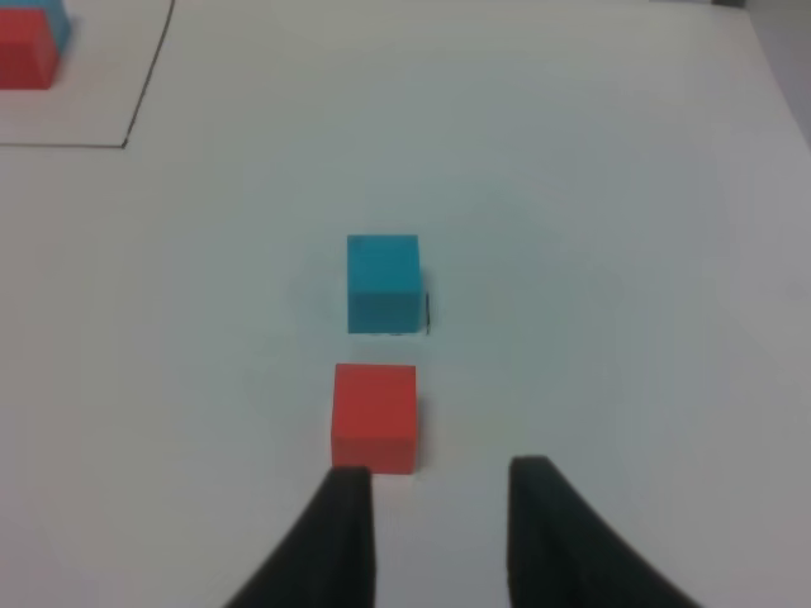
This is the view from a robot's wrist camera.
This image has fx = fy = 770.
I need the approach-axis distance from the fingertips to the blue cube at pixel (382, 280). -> 29.1 centimeters.
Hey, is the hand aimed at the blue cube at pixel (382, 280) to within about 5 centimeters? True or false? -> False.
